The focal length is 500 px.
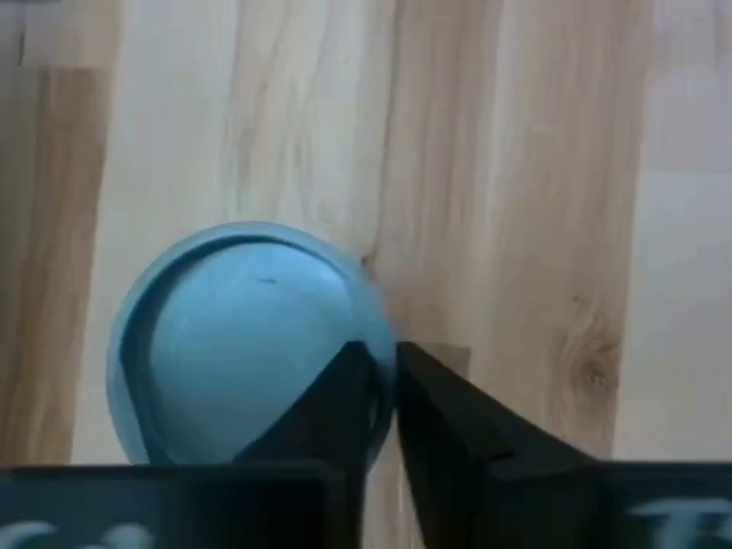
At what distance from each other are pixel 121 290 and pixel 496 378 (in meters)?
0.124

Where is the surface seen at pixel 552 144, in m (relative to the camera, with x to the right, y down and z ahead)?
(0.056, -0.039, 0.152)

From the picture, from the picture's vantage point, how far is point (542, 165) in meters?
0.152

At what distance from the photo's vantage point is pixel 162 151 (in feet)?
0.533

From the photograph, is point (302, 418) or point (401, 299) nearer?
point (302, 418)

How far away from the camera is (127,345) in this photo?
0.345ft

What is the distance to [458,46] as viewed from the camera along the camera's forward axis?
0.156m

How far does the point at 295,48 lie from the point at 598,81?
0.094 metres

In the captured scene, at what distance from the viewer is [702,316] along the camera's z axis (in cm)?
14.5

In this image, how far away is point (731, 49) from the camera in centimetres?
14.9

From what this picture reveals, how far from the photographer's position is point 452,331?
0.495 feet

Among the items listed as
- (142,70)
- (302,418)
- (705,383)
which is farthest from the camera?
(142,70)

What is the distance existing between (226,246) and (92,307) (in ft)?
0.276

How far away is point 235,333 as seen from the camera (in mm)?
106

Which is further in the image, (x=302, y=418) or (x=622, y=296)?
(x=622, y=296)

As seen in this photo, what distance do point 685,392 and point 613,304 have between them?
31 mm

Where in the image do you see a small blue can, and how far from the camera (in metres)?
(241, 354), 0.106 metres

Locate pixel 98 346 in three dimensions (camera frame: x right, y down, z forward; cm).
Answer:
(-9.0, 2.4, 16.0)
